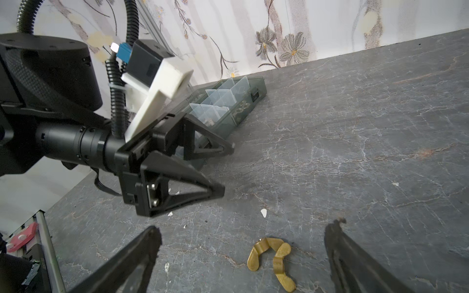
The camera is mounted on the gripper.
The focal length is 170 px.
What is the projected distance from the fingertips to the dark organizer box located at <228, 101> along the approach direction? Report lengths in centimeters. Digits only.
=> 38.4
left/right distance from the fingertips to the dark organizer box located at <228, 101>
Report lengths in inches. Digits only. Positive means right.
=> -1.2
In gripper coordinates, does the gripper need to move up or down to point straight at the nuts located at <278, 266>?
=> down
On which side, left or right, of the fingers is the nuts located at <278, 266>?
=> right
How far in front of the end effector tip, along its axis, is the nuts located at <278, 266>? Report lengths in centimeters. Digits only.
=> 4.1
